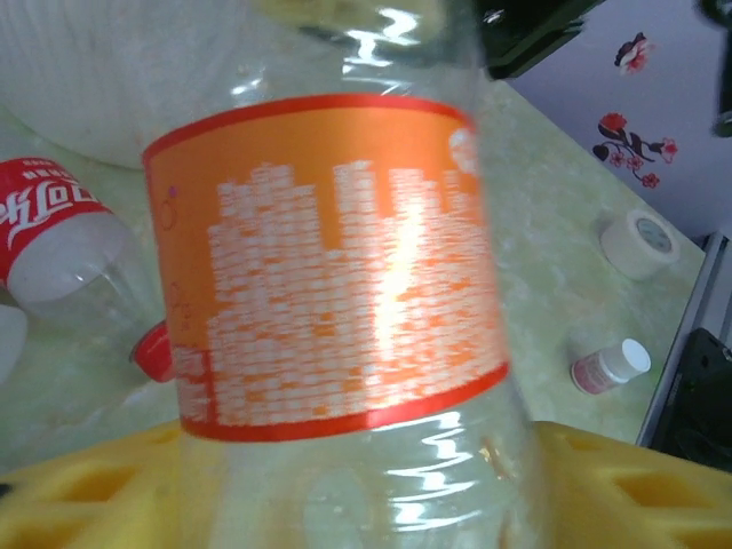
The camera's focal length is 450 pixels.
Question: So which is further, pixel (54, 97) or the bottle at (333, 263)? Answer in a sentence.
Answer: Between pixel (54, 97) and the bottle at (333, 263), the one lying at greater depth is pixel (54, 97).

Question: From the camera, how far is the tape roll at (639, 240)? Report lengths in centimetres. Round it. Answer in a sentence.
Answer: The distance between the lens and the tape roll at (639, 240) is 44cm.

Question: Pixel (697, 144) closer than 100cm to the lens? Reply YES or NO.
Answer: YES

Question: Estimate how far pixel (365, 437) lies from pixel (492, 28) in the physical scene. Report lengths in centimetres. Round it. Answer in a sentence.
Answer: The distance from pixel (492, 28) to pixel (365, 437) is 10cm.

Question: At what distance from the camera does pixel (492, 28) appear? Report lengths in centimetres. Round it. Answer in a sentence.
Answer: In camera coordinates, pixel (492, 28) has a depth of 11cm.

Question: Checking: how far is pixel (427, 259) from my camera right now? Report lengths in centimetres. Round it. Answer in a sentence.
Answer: The distance between the lens and pixel (427, 259) is 7cm.

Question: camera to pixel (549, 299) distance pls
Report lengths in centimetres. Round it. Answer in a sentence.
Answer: The range from the camera to pixel (549, 299) is 40cm.

